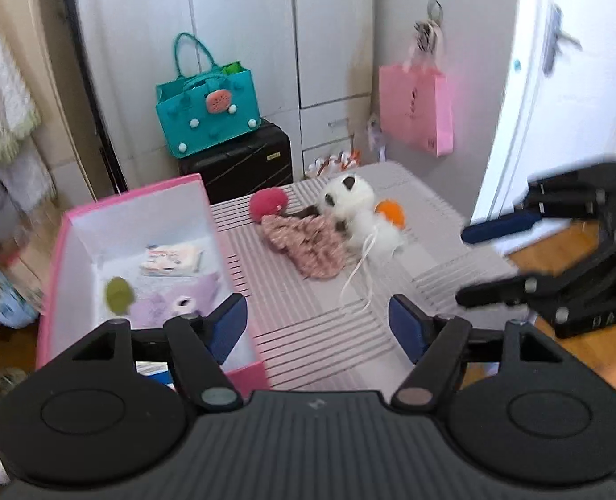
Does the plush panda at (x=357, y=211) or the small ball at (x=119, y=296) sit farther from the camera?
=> plush panda
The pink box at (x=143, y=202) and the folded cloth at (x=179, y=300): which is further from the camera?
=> pink box
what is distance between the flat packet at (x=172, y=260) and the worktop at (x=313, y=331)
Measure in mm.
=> 210
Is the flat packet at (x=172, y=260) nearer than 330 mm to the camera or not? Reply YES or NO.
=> NO
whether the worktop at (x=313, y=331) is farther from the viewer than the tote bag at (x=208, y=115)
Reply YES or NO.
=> NO
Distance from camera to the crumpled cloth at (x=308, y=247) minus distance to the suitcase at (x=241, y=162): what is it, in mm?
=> -559
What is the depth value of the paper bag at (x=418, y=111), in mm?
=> 989
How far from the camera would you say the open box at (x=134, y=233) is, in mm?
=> 431
